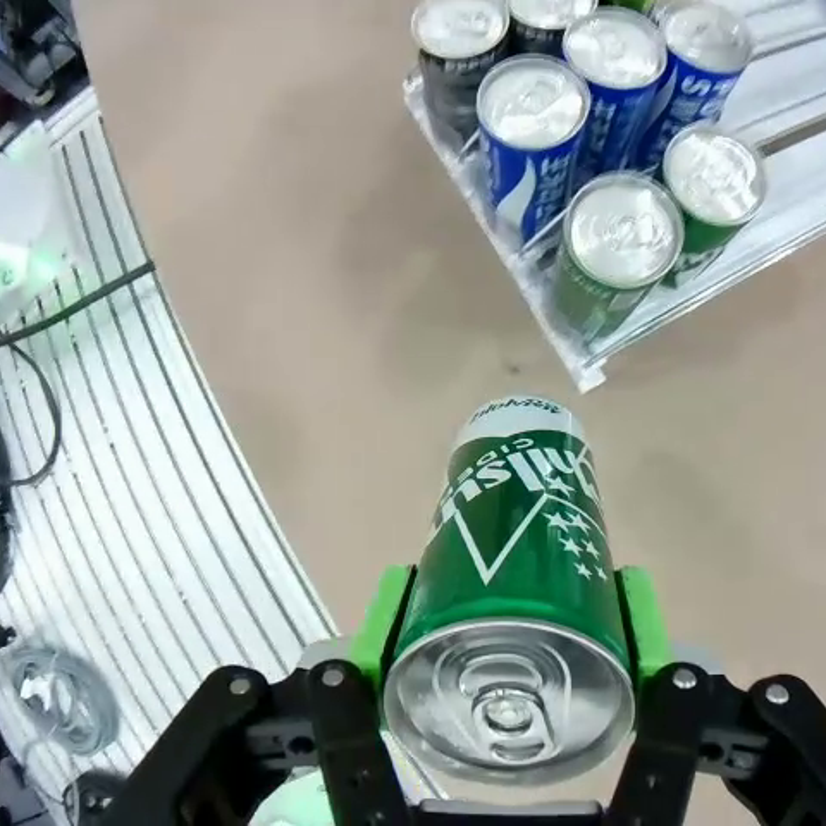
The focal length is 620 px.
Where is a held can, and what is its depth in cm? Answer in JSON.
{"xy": [513, 568], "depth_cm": 11.2}
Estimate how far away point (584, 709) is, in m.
0.105
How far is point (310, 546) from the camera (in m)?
0.391
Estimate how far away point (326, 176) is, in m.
0.405
